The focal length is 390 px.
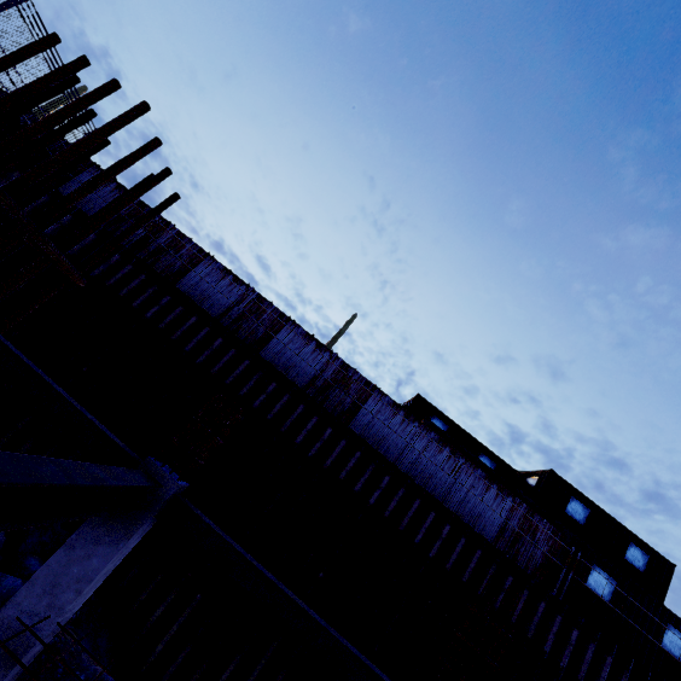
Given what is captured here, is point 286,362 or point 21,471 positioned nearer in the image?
point 21,471

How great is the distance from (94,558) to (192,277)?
35.7 ft

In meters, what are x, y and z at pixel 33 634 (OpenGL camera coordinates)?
(-3.43, -3.28, -4.25)

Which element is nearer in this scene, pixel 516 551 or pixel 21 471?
pixel 21 471

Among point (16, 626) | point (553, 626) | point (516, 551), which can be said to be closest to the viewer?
point (16, 626)

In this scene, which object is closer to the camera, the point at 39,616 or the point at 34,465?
the point at 34,465

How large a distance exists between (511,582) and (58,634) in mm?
9901

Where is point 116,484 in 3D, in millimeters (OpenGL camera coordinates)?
(-2197, -1415, -3759)

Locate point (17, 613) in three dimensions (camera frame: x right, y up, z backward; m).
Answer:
(-3.88, -3.28, -4.58)

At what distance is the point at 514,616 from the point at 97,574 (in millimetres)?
9687

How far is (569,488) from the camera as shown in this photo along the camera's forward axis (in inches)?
636

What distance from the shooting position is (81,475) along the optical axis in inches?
128

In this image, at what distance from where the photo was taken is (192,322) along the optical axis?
11.0 metres

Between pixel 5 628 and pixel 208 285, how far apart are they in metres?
11.1

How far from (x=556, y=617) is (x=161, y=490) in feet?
34.1

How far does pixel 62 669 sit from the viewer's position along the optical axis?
6075mm

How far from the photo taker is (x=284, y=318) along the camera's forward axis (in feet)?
46.6

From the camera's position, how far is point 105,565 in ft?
16.0

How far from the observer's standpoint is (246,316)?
1399cm

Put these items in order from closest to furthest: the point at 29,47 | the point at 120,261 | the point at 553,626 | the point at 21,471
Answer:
the point at 29,47
the point at 21,471
the point at 553,626
the point at 120,261

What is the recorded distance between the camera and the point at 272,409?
34.5ft

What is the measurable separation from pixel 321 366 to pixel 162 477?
28.4 ft

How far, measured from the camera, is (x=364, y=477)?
10.2 metres
